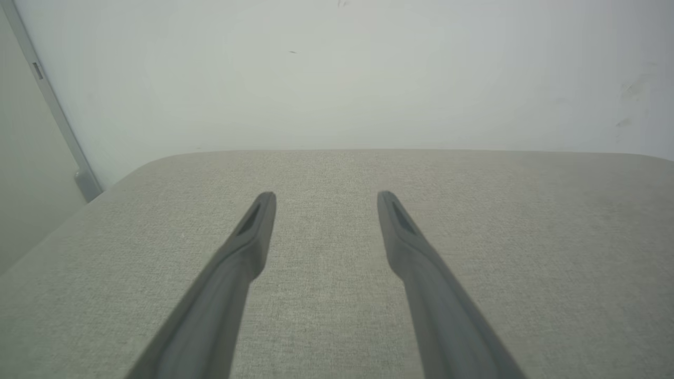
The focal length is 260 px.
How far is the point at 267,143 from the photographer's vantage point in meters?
0.674

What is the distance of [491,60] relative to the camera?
0.571 meters

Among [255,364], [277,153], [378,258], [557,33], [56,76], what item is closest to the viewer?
[255,364]

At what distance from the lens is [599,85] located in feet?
1.945

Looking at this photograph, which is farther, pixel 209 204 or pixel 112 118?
pixel 112 118

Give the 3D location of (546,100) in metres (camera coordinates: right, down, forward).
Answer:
(0.514, -0.192, 0.613)

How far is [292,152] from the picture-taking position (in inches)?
19.43

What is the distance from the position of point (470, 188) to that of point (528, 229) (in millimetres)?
89

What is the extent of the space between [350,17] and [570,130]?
2.049 feet

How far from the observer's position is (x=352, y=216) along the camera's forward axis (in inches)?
12.01

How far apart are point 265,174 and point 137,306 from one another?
229 mm

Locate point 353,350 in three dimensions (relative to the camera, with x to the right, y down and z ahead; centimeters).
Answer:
(1.3, 12.5, 18.5)

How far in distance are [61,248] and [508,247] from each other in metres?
0.491

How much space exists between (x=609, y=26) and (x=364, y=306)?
0.800m

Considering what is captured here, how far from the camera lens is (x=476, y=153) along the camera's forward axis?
0.467 metres

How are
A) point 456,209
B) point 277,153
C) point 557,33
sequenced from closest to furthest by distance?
1. point 456,209
2. point 277,153
3. point 557,33

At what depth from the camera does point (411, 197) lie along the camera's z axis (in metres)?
0.336

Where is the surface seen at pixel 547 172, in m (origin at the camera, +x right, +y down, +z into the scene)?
(0.334, -0.011, 0.398)

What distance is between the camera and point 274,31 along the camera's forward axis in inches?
21.60

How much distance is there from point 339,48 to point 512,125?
47.2 centimetres

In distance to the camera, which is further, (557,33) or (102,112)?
(102,112)

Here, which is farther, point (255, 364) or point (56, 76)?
point (56, 76)

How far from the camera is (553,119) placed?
0.636 m
